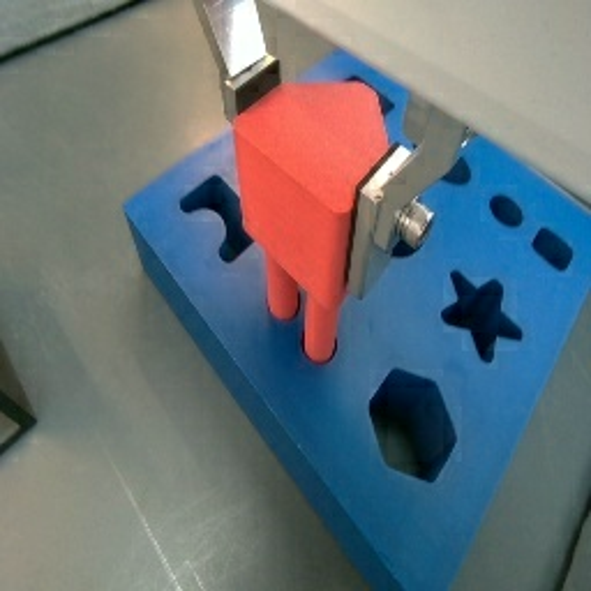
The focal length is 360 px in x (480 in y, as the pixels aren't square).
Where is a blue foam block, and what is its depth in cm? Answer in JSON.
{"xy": [400, 527], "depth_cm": 15.7}
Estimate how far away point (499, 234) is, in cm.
23.3
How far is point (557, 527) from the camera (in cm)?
20.4
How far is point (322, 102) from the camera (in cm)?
13.7
